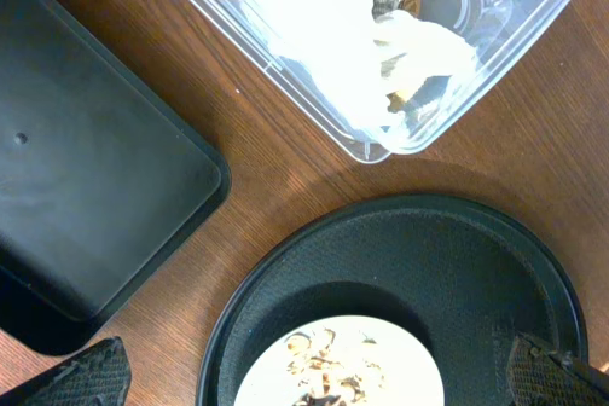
Distance of the shallow black rectangular tray at (83,180) from the gripper fingertips?
A. 6 centimeters
B. 13 centimeters
C. 27 centimeters
D. 3 centimeters

C

how far to the round black tray at (424,261) from the fingertips
A. 10 centimeters
B. 16 centimeters
C. 27 centimeters

C

